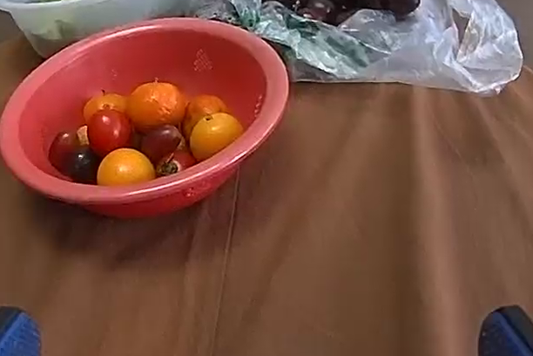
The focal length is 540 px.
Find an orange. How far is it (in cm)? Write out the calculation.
Location: (219, 129)
Edge pixels: (189, 148), (235, 118)
Span in the image = √((235 - 189)² + (148 - 118)²) = 55 px
Actual span ≈ 3.4 cm
Depth = focal length × actual span / span in the image = 540 × 3.4 / 55 = 33.4 cm
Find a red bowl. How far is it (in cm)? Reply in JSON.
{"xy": [195, 54], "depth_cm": 41.0}
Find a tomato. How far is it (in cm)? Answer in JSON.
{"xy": [108, 129], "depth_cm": 33.9}
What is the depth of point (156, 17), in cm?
45.8
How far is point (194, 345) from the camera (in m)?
0.27
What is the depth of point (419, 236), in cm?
30.0
